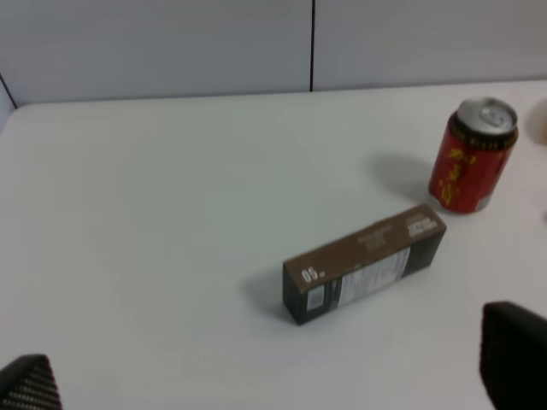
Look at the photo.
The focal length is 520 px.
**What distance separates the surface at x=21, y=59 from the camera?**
649 millimeters

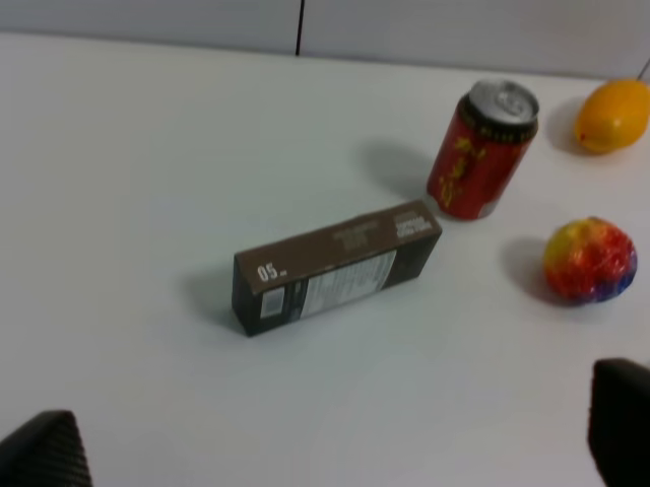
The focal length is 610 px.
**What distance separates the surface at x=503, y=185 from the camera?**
509 millimeters

